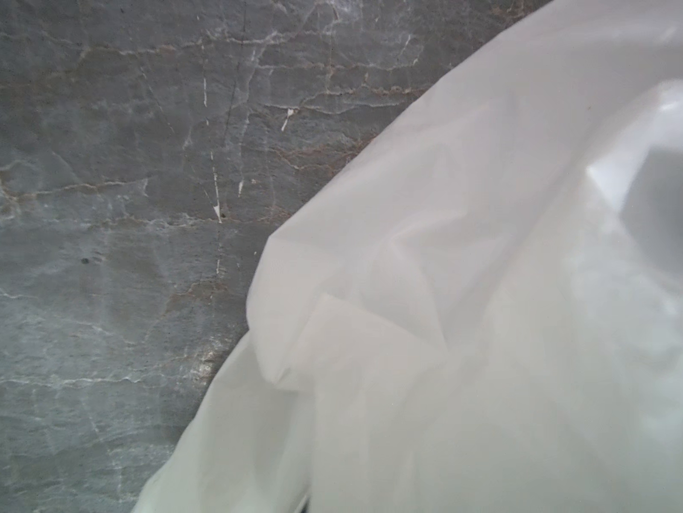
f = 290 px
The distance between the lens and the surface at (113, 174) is 11.3 centimeters.
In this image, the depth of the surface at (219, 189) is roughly 11.7 centimeters.
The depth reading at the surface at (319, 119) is 11.6 centimeters.
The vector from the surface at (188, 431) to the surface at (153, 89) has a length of 12.7 centimeters.
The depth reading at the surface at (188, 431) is 12.9 centimeters.
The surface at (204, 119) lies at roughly 11.3 centimeters from the camera.
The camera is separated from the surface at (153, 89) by 11.0 centimeters.
